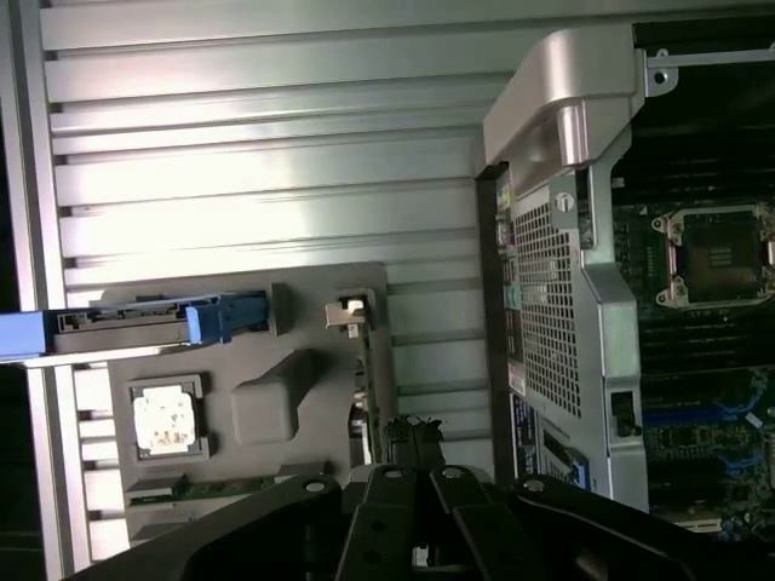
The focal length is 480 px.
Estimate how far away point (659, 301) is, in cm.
35.5
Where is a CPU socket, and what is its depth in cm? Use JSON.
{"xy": [719, 265], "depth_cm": 35.5}
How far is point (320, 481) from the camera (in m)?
0.105
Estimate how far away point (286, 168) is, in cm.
36.9
